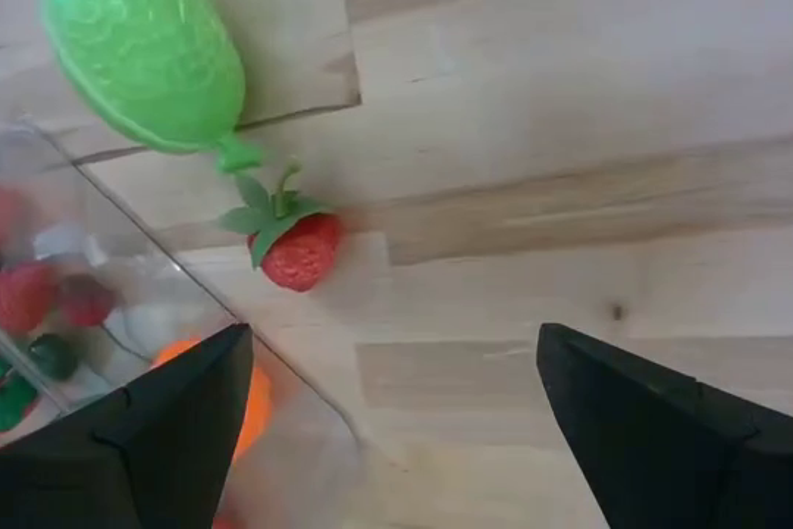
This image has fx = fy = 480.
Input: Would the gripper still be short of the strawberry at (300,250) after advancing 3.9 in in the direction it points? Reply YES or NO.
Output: NO
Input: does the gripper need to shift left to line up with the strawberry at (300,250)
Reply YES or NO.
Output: YES
